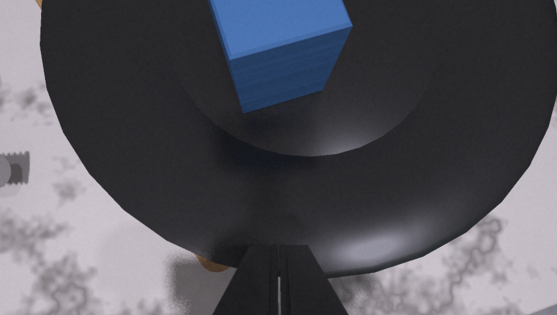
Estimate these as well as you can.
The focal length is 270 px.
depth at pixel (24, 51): 0.148 m
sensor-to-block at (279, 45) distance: 0.091 m
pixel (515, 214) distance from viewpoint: 0.143 m
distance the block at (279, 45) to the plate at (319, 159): 0.064 m
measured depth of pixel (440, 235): 0.121 m
